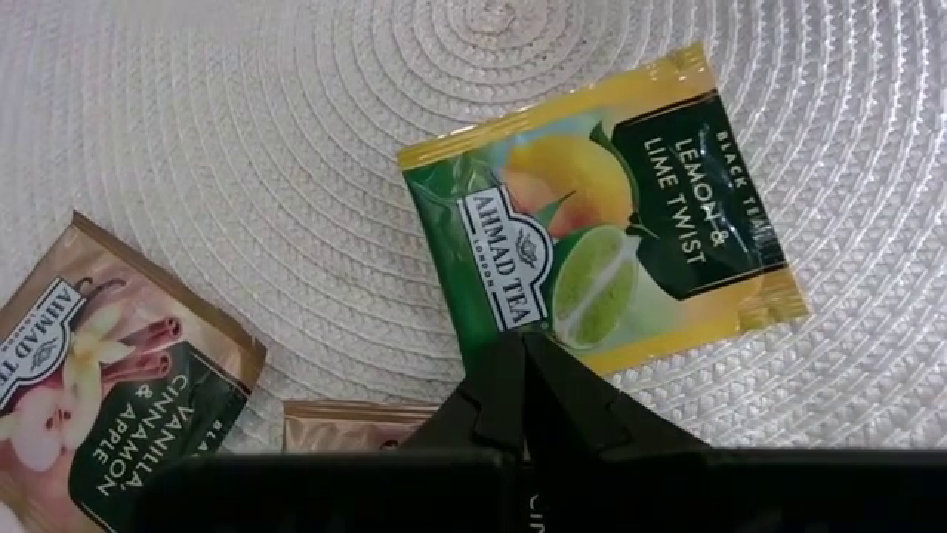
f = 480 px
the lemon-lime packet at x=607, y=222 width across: 2.8 inches
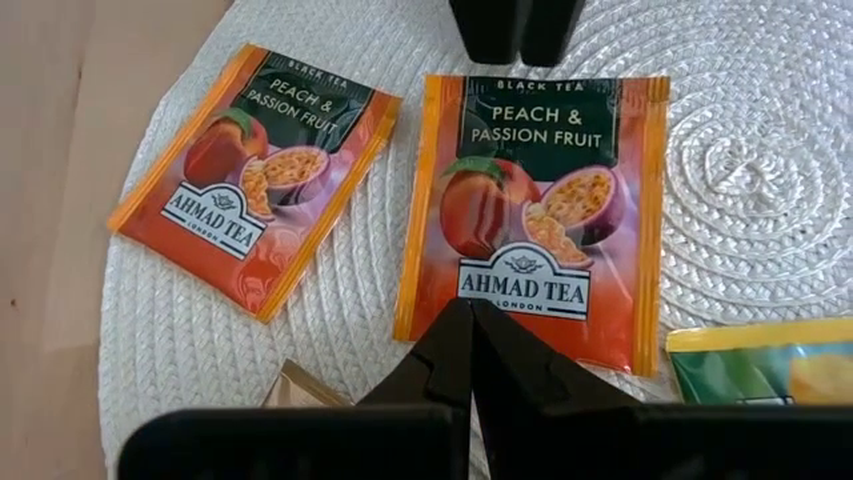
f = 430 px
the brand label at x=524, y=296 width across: 0.7 inches
